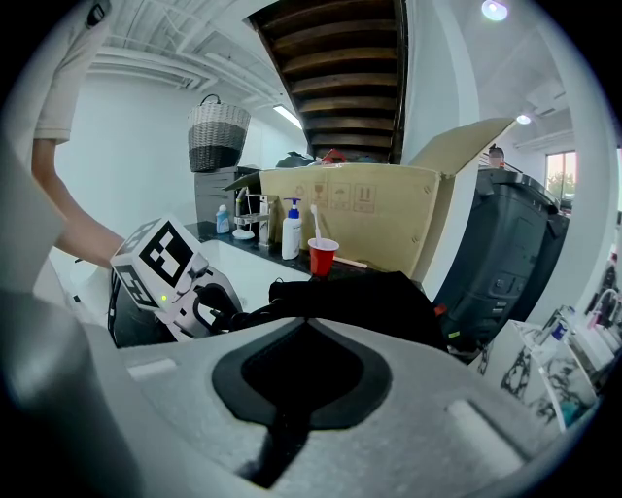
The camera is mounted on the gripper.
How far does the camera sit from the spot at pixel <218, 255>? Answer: about 44.3 cm
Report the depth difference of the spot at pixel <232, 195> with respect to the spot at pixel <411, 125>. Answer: about -35.7 cm
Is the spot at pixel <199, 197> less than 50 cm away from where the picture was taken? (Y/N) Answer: N
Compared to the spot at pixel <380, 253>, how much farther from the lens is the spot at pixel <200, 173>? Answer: about 43.6 cm
